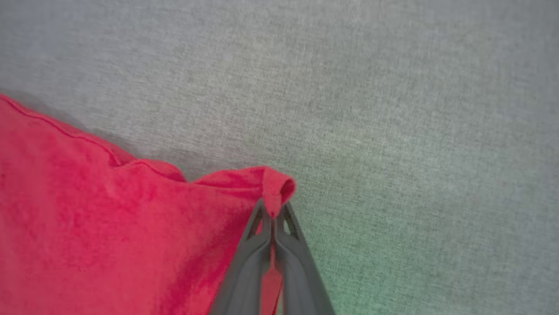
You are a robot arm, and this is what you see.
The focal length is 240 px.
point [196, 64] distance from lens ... 134 millimeters
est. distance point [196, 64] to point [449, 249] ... 161 millimeters
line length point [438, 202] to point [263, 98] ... 102 millimeters
